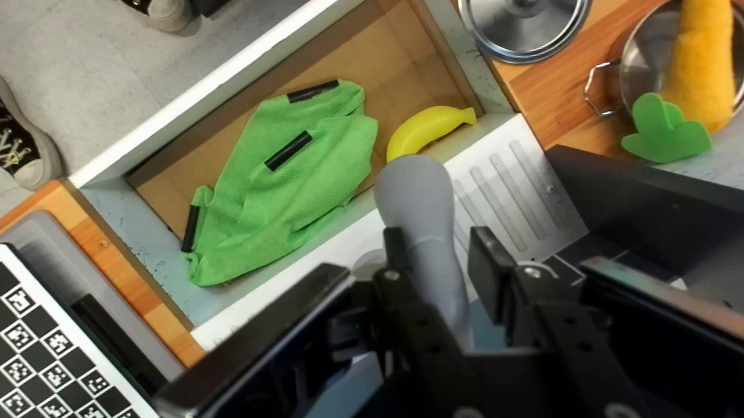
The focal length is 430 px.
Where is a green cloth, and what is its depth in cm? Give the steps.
Location: (301, 179)
Opposite edges: (204, 286), (356, 84)
Size in pixels = √((356 - 204)² + (286 - 84)²) = 253 px
Real size ≈ 25.3 cm
Distance = focal length × real size / size in pixels = 430 × 25.3 / 253 = 43.0 cm
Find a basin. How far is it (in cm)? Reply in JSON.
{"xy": [204, 93], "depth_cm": 34.0}
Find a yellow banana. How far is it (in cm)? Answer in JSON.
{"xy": [427, 130], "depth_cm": 41.3}
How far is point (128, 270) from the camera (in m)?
0.36
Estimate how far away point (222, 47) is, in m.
0.86
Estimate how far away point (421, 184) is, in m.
0.19
